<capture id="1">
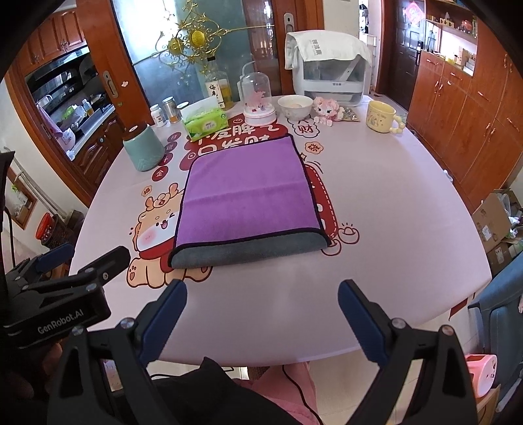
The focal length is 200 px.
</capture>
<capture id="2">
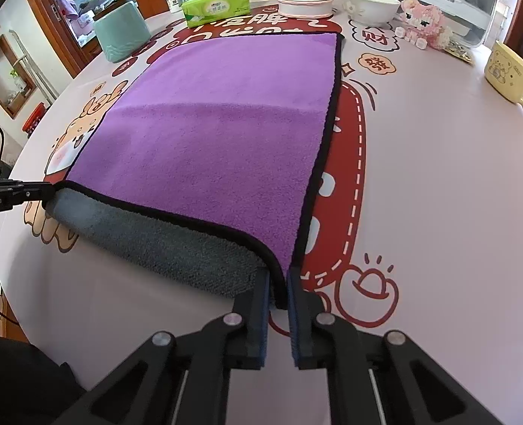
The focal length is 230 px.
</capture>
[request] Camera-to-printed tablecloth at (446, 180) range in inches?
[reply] 5.8 inches.
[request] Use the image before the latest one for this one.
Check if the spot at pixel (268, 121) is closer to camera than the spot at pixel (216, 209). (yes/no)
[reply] No.
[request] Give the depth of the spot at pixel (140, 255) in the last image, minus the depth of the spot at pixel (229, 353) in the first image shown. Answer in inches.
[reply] -4.3 inches.
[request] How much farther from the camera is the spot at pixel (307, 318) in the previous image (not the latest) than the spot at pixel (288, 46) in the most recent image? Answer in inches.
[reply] 1.6 inches.
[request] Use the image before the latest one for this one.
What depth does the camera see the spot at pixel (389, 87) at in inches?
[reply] 84.8 inches.
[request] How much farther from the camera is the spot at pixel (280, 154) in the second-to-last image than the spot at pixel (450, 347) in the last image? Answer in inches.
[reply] 15.2 inches.
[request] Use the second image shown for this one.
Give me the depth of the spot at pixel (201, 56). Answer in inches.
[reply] 10.3 inches.
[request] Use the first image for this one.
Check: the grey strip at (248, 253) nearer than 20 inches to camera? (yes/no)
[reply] Yes.
